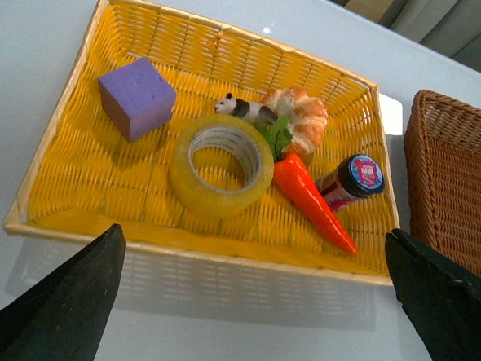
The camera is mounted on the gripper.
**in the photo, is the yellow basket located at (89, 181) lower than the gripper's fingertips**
nope

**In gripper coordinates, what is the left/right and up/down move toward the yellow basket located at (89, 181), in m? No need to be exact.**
0.15 to the left; 0.11 down

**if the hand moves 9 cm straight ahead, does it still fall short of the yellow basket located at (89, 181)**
yep

